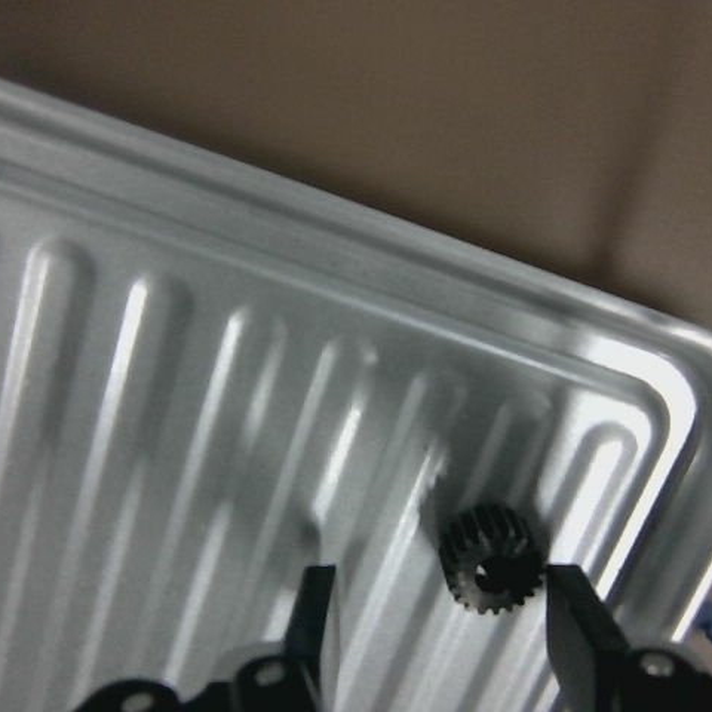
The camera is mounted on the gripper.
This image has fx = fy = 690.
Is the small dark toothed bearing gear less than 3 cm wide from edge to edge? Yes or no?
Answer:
Yes.
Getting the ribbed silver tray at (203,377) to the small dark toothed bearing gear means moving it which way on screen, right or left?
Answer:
right
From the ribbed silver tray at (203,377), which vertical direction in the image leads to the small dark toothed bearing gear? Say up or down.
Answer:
down
